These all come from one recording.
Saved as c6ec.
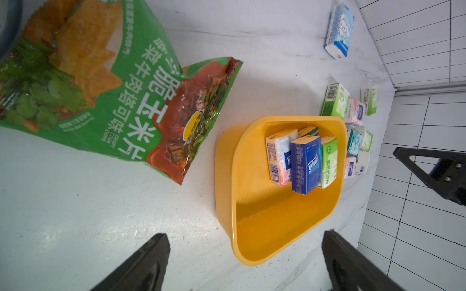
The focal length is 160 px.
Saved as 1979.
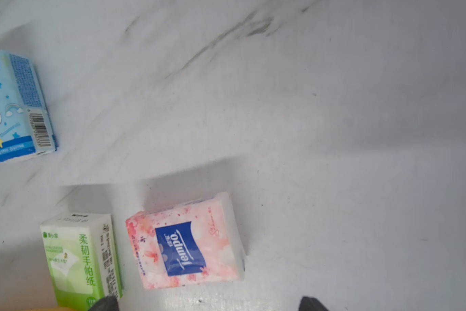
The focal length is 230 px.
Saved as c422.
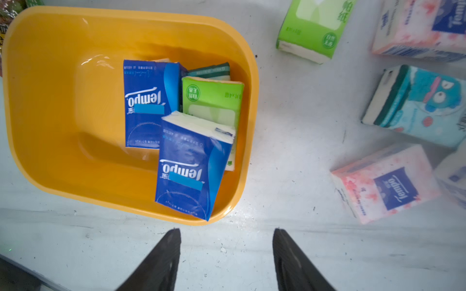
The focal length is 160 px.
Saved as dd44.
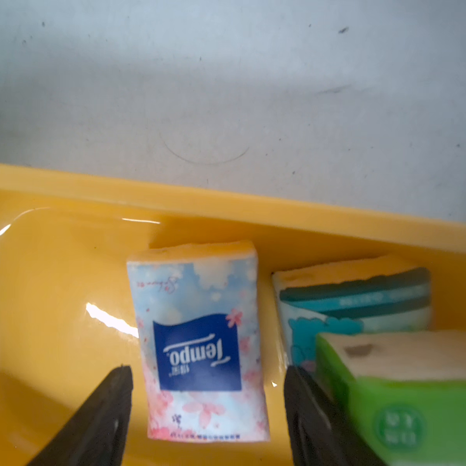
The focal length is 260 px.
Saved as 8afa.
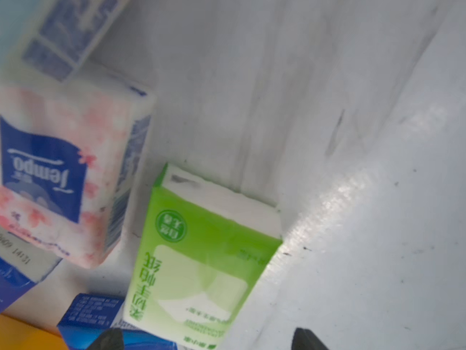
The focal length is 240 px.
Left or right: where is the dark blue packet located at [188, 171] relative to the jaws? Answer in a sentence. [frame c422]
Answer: In the photo, the dark blue packet located at [188, 171] is found to the left of the gripper.
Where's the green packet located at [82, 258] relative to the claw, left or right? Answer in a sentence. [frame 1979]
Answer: Compared with the jaws, the green packet located at [82, 258] is off to the left.
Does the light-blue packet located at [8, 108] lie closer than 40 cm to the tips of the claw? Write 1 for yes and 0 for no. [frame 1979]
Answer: 1
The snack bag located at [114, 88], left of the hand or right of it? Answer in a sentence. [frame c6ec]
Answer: For alignment with the snack bag located at [114, 88], the direction of travel is left.
